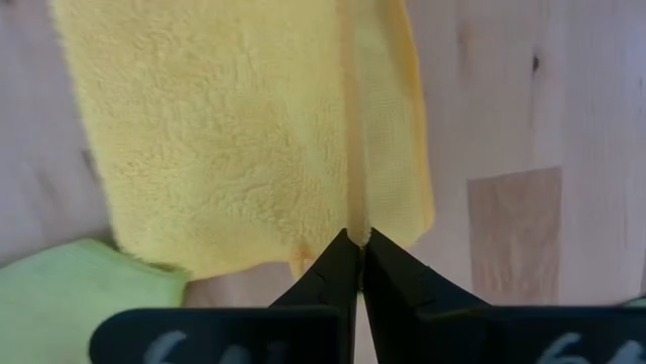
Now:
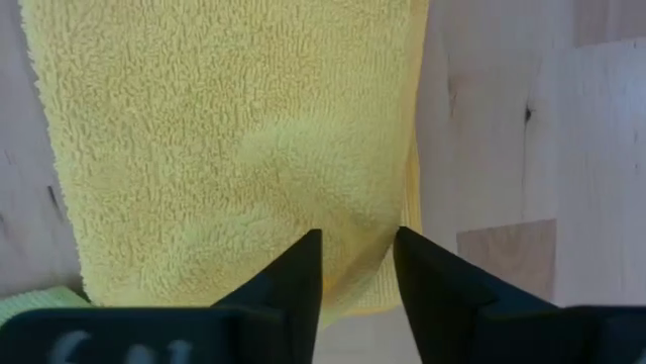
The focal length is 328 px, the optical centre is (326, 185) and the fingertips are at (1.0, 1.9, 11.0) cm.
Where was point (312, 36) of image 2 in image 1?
out of view
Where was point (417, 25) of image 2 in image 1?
out of view
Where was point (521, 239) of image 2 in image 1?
[528, 185]
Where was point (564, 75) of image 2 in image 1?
[572, 23]
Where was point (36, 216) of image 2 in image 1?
[72, 176]
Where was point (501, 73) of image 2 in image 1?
[509, 23]
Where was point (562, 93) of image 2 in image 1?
[570, 42]
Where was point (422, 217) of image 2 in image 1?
[430, 167]
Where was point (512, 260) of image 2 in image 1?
[519, 206]
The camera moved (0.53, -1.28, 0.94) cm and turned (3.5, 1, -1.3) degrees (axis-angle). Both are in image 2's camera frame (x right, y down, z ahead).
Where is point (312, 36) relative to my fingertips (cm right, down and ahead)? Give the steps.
In image 1: out of view, so can't triangulate
Estimated depth ≈ 12.3 cm
Right of the camera = (x - centre x) · depth / focal length = (312 - 326) · 12.3 / 328 = -0.5 cm
Down from the camera = (y - centre y) · depth / focal length = (36 - 185) · 12.3 / 328 = -5.6 cm
From the fingertips = (right, down, depth) - fingertips = (-0.5, -5.6, 12.3) - (1.0, 1.9, 11.0) = (-1.5, -7.5, 1.3) cm
Would the fingertips close on that exact spot? no
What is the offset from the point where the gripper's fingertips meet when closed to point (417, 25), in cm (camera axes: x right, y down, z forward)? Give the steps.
In image 1: out of view, so can't triangulate
Estimated depth ≈ 12.8 cm
Right of the camera = (x - centre x) · depth / focal length = (417 - 326) · 12.8 / 328 = 3.6 cm
Down from the camera = (y - centre y) · depth / focal length = (25 - 185) · 12.8 / 328 = -6.2 cm
From the fingertips = (right, down, depth) - fingertips = (3.6, -6.2, 12.8) - (1.0, 1.9, 11.0) = (2.6, -8.1, 1.8) cm
Would the fingertips close on that exact spot? no
